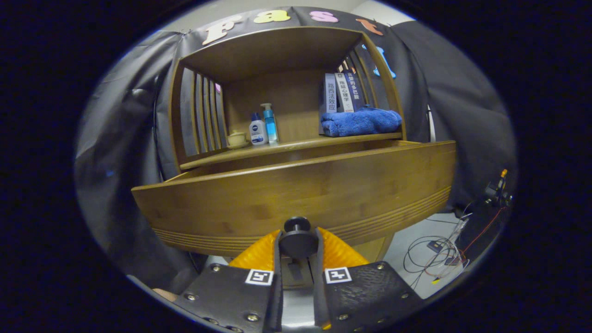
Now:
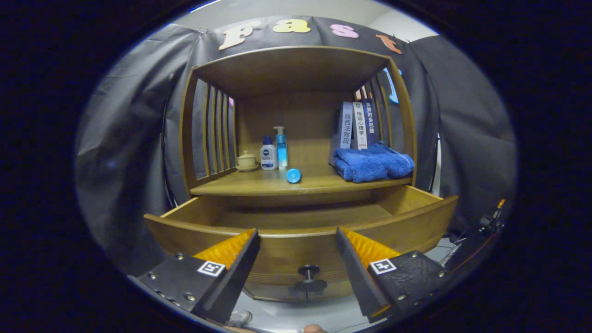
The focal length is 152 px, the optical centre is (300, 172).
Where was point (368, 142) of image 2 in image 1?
[354, 107]
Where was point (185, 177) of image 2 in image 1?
[176, 156]
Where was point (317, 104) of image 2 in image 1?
[302, 81]
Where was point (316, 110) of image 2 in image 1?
[300, 87]
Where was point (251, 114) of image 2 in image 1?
[238, 97]
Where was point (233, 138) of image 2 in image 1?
[222, 121]
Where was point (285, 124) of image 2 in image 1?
[272, 102]
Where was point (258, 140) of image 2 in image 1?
[247, 119]
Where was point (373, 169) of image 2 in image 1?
[357, 122]
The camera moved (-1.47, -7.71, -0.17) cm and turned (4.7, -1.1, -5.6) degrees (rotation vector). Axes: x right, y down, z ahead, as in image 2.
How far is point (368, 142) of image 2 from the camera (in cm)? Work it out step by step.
Same point in image 1: (354, 107)
Lens distortion: too large to triangulate
Estimated depth ~ 46.7 cm
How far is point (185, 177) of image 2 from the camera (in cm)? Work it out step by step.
Same point in image 1: (176, 156)
Lens distortion: too large to triangulate
Estimated depth ~ 29.9 cm
